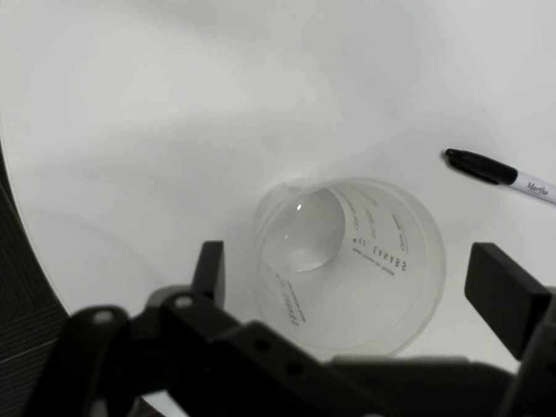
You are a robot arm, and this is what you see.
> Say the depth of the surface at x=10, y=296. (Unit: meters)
I'd estimate 0.96 m.
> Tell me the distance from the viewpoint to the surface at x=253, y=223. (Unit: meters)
Roughly 0.31 m.
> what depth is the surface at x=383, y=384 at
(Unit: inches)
The depth is 4 in.
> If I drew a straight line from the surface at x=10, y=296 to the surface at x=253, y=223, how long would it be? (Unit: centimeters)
About 88 cm apart.
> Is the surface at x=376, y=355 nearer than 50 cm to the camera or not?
Yes.
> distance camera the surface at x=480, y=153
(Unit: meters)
I'd say 0.33 m.
